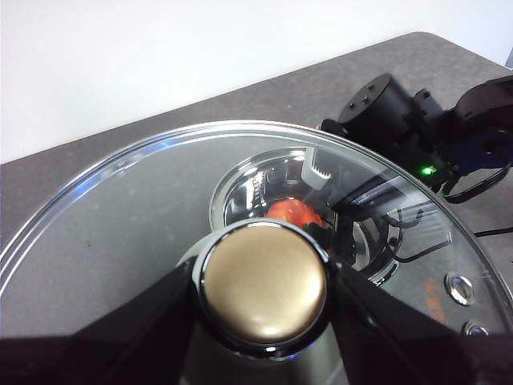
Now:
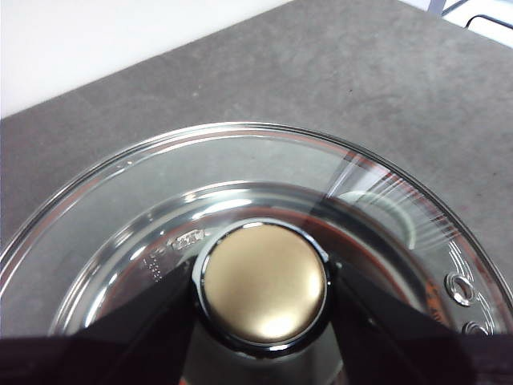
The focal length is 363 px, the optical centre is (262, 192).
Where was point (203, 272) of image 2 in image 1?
moved
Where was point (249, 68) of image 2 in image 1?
[330, 92]
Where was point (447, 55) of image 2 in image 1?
hidden
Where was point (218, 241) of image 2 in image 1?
moved
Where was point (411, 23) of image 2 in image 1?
[468, 67]
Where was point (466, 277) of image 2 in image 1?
moved
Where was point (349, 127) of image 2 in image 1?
hidden
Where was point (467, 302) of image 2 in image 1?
moved
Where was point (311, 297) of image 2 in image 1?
moved
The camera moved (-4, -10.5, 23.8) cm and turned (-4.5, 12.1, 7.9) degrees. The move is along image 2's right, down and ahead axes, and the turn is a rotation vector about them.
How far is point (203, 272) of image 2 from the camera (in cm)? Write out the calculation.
Same point in image 1: it moved, so can't triangulate
Depth ≈ 10.9 cm
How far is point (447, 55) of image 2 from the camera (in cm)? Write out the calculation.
Same point in image 1: hidden, so can't triangulate
Depth ≈ 68.3 cm
